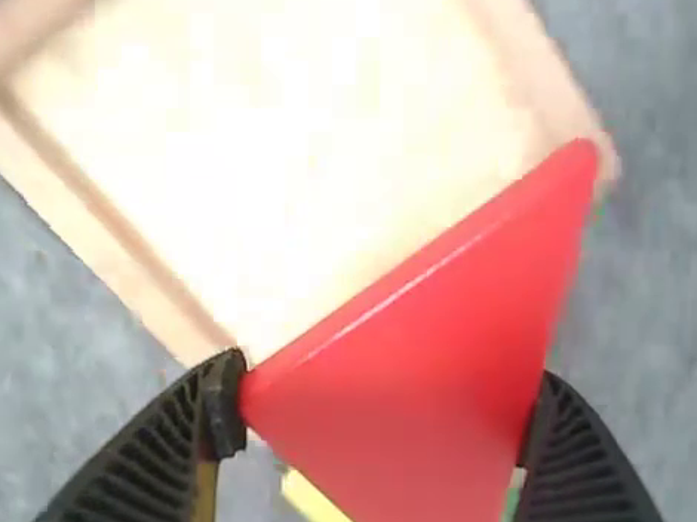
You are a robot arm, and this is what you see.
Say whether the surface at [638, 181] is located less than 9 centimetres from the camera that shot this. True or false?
false
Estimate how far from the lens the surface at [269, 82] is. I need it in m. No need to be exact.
0.17 metres
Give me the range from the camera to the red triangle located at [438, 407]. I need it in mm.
113 millimetres
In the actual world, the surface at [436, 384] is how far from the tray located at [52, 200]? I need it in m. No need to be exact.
0.11 metres
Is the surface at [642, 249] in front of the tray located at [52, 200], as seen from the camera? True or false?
false
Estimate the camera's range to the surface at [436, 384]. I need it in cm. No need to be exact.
11 centimetres
